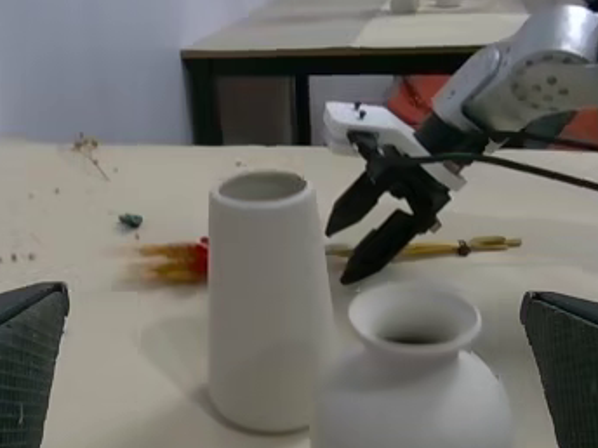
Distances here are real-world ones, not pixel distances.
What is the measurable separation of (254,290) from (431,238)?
0.27 metres

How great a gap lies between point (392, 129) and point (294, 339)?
18.7cm

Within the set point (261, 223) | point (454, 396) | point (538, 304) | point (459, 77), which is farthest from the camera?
point (459, 77)

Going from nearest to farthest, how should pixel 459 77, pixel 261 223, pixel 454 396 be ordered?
pixel 454 396
pixel 261 223
pixel 459 77

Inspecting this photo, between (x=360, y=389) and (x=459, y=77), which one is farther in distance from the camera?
(x=459, y=77)

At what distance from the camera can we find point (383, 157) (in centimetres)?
46.6

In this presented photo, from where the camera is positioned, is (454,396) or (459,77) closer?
(454,396)

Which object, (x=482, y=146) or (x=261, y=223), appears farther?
(x=482, y=146)

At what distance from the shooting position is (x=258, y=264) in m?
0.32

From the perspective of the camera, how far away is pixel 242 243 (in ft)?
1.03

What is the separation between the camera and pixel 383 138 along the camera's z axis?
46.4cm

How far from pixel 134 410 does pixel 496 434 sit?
8.68 inches

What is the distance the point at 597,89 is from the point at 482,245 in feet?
0.54

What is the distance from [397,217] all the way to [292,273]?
185mm

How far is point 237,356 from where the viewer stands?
0.34 meters

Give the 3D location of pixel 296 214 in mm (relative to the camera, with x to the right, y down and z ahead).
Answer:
(-2, -4, 314)

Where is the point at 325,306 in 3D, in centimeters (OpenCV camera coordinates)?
(1.3, 4.2, 34.5)

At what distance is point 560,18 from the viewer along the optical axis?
0.42 m

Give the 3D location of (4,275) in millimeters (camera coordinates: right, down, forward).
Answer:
(-235, 41, 532)

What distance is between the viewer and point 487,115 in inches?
18.10

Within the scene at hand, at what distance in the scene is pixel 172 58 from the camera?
1.29 meters

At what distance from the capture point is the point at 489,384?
22.6 cm

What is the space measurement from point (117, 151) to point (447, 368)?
2.235 ft
